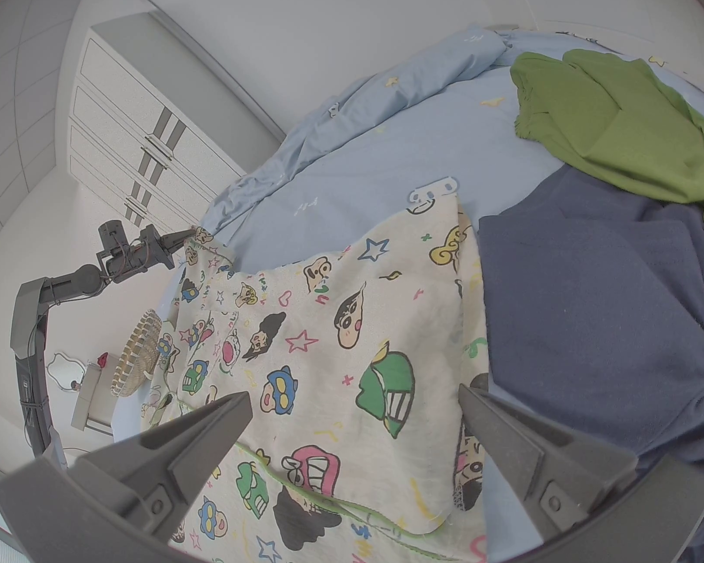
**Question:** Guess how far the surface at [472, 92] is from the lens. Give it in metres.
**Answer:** 0.284m

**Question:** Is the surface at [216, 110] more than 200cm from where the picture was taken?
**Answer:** no

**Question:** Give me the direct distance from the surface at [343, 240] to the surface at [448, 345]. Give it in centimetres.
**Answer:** 17.2cm

